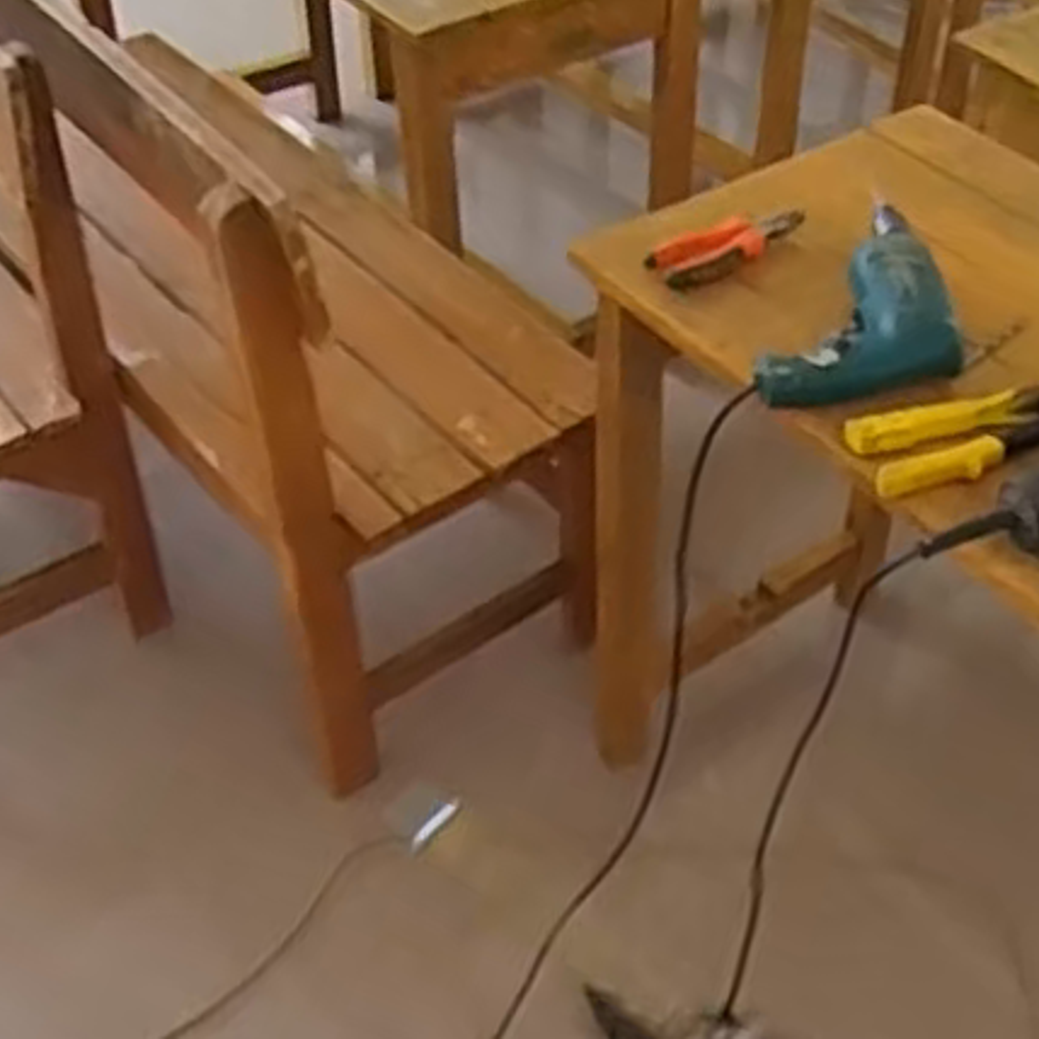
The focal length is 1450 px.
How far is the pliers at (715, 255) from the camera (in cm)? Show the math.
Opposite edges: (646, 268), (804, 216)
Actual size parallel to the image plane ≈ 14.9 cm
Size in the image = √((804 − 646)² + (268 − 216)²) = 166 px
Depth = focal length × actual size ÷ size in the image = 1450 × 14.9 ÷ 166 = 130.2 cm
